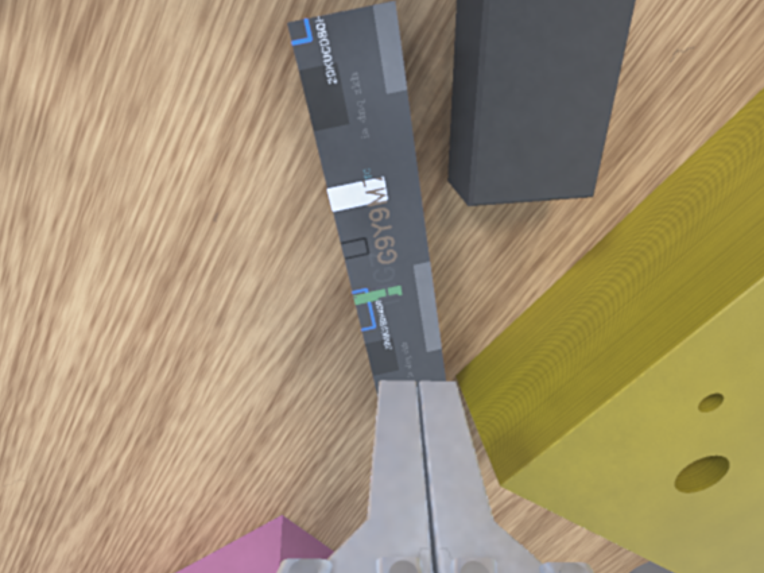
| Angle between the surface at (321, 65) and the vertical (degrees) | 90 |
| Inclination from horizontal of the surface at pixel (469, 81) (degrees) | 90 |
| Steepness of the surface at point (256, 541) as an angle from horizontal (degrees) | 90 |
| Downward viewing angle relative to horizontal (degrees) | 58 |
